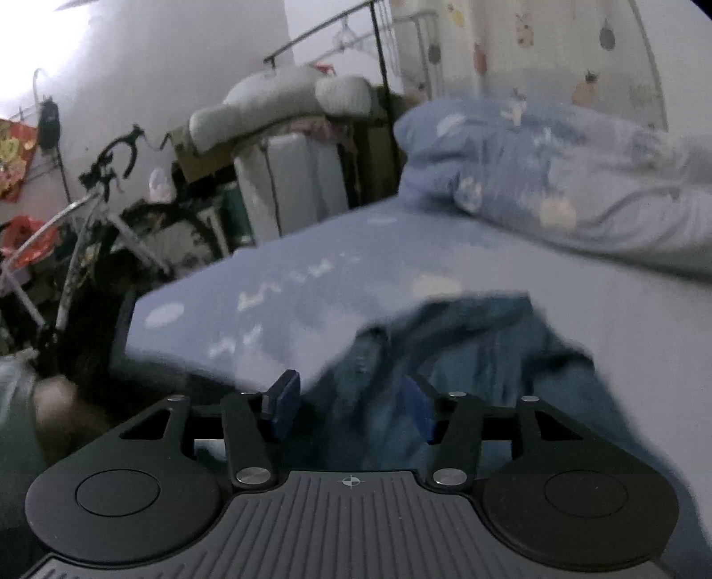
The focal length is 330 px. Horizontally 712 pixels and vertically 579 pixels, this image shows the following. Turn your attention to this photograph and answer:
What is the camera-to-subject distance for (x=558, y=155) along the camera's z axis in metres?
0.573

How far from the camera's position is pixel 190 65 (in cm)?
139.0

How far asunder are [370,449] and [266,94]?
123.4cm

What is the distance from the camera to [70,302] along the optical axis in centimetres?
106.8

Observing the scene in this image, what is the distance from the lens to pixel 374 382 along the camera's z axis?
316mm

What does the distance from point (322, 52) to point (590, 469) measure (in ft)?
6.863

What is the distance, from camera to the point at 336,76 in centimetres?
102.8

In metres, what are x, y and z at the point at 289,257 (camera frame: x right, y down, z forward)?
(-0.151, -0.095, 0.732)

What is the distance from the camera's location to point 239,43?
149.0 cm

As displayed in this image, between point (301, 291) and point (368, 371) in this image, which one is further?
point (301, 291)

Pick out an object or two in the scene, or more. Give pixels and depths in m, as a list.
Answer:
- bicycle (103, 231): 1.100 m

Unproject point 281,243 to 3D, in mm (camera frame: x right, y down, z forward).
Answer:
(-194, -145, 834)

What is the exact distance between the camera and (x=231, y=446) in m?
0.064

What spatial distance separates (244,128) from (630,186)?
1232 millimetres

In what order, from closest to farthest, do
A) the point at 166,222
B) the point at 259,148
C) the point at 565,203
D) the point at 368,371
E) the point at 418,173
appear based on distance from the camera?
the point at 368,371, the point at 565,203, the point at 418,173, the point at 259,148, the point at 166,222

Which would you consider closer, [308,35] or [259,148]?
[259,148]

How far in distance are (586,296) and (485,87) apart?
3.451 feet

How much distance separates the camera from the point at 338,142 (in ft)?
3.883
